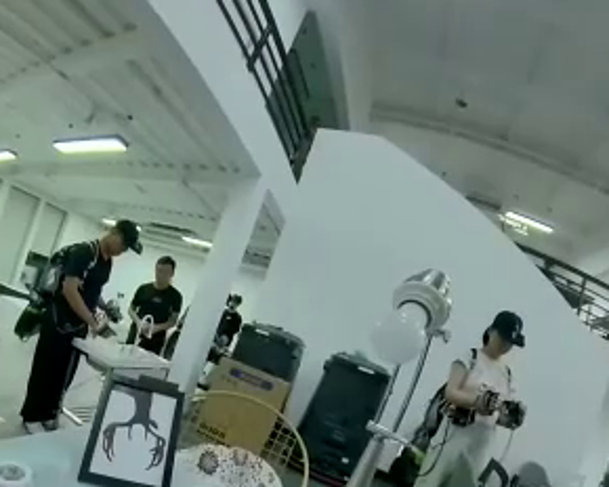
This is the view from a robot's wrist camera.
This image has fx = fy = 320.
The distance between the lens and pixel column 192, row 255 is 4.97 meters.
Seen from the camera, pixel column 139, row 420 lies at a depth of 0.42 meters.
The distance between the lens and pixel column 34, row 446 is 0.31 meters.
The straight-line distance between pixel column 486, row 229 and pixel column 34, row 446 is 3.87 meters.
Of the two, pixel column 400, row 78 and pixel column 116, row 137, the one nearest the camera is pixel column 116, row 137.
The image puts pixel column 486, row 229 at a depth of 3.37 meters.
